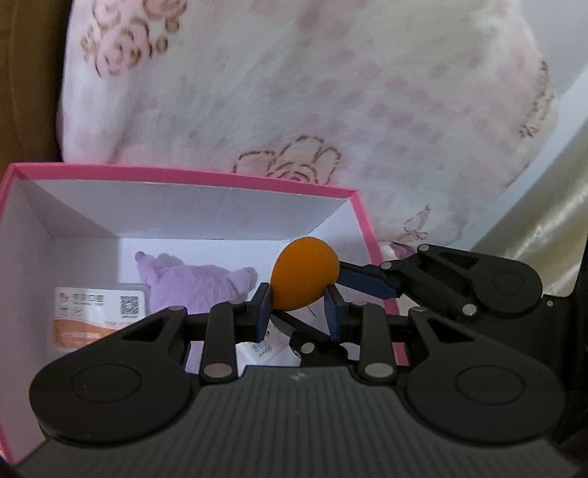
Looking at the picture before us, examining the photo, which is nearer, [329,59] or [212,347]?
[212,347]

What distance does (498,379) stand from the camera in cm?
4.5

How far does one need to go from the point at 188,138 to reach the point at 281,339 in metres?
0.185

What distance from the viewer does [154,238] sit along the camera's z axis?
238 mm

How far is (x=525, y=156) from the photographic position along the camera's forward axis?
1.012ft

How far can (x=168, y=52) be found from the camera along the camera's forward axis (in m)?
0.114

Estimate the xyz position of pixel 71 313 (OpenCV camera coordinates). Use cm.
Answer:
(-17.0, 6.4, 14.7)

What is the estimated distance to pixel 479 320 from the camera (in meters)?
0.104

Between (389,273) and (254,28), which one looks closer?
(254,28)

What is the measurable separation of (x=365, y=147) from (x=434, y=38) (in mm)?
114

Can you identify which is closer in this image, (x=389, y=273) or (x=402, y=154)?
(x=389, y=273)

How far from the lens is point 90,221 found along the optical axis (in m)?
0.183

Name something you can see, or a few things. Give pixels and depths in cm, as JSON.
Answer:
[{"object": "orange-and-white packet", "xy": [97, 313], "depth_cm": 15.9}, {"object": "pink floral pillow", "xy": [312, 110], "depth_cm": 18.3}, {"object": "purple plush toy", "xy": [191, 279], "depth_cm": 20.9}, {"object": "pink box", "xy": [362, 235], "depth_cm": 23.6}]

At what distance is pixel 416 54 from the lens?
0.158 metres

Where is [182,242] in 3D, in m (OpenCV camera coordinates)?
(-0.113, 0.014, 0.251)

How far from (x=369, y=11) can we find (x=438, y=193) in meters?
0.240

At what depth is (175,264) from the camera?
24.0cm

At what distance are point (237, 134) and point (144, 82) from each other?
0.242ft
